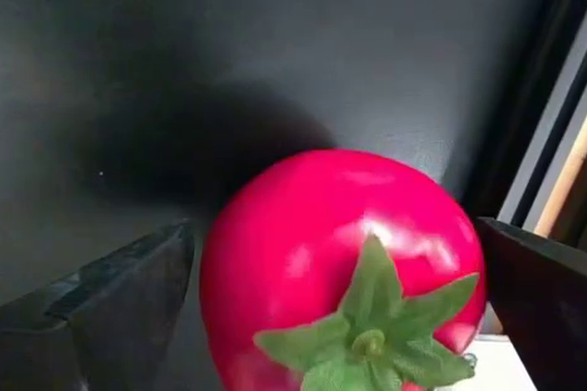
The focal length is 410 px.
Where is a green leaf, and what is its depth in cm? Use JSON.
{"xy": [306, 345], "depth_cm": 7.4}
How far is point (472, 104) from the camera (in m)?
0.144
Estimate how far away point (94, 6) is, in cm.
10.4
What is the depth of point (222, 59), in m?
0.117
